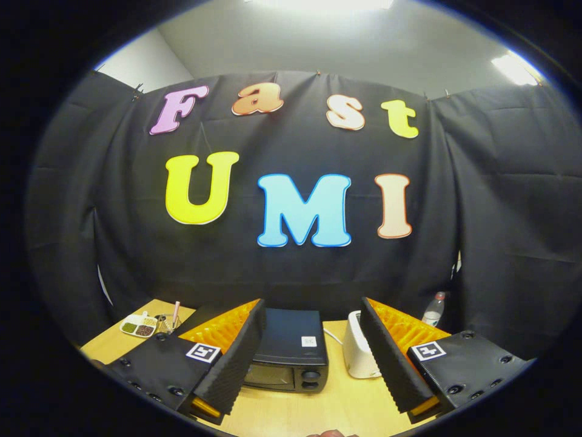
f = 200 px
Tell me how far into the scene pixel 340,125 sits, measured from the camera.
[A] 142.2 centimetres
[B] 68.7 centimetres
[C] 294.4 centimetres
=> B
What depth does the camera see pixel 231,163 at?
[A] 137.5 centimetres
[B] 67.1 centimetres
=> B
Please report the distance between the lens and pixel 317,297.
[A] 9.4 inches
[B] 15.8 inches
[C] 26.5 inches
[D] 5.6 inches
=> C
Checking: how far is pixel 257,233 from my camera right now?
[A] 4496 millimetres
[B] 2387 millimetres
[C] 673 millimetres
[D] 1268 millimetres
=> C
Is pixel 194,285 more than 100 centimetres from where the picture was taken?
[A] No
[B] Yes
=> A
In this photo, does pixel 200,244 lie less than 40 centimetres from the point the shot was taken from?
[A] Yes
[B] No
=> B
